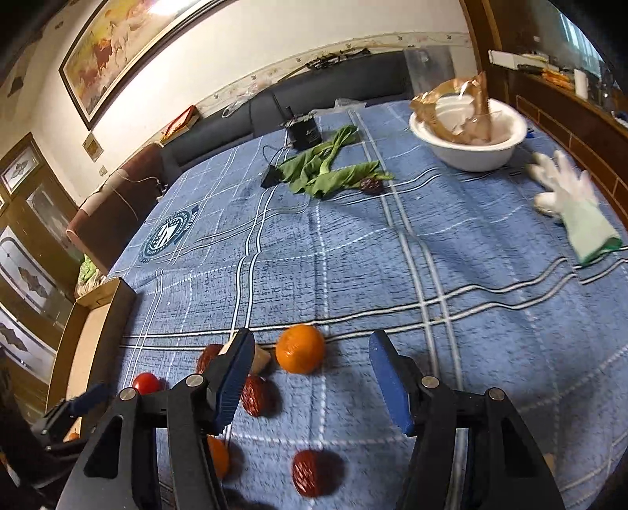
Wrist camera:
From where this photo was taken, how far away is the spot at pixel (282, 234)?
It's about 24.8 centimeters away.
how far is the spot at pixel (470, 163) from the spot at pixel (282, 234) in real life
It comes to 21.9 centimeters.
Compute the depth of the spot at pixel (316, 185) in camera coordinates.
Close to 27.3 centimeters.
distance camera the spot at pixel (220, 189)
About 42.3 centimeters.
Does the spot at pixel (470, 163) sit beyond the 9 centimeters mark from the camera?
yes
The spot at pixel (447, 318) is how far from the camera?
Roughly 14.0 centimeters.
